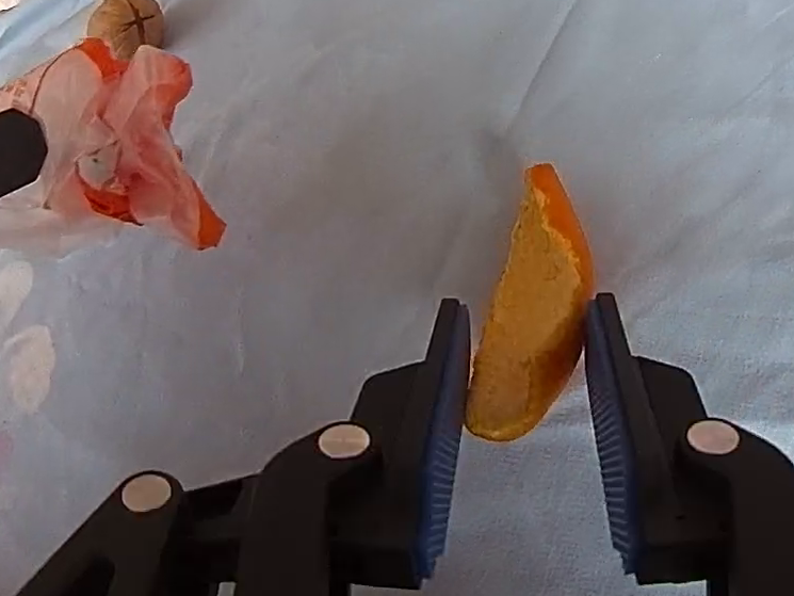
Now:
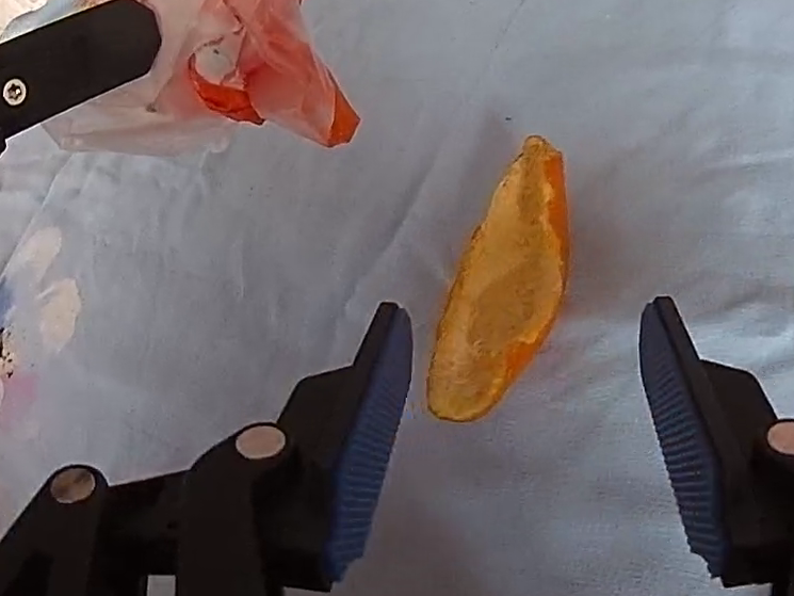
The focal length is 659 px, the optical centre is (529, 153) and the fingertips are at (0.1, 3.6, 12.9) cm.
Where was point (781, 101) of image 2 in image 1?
out of view
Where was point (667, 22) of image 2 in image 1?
[722, 68]
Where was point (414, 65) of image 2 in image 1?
[434, 103]
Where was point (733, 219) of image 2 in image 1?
out of view
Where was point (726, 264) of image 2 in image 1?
out of view
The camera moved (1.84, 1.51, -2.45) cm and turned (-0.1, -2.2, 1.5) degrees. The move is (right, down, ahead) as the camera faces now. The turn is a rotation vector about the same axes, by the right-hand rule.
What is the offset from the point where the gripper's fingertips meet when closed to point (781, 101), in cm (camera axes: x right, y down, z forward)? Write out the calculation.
Same point in image 1: out of view, so can't triangulate
Depth ≈ 17.3 cm
Right of the camera ≈ 7.0 cm
Down from the camera ≈ -1.4 cm
Offset = (right, down, depth) - fingertips = (7.0, -1.4, 17.3) - (0.1, 3.6, 12.9) = (6.9, -5.0, 4.4) cm
Between the fingers? no
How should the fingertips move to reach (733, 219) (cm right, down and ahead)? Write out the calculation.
Same point in image 1: out of view, so can't triangulate
Depth ≈ 15.6 cm
Right of the camera ≈ 5.0 cm
Down from the camera ≈ 1.6 cm
Offset = (right, down, depth) - fingertips = (5.0, 1.6, 15.6) - (0.1, 3.6, 12.9) = (4.9, -2.0, 2.7) cm
Between the fingers? no
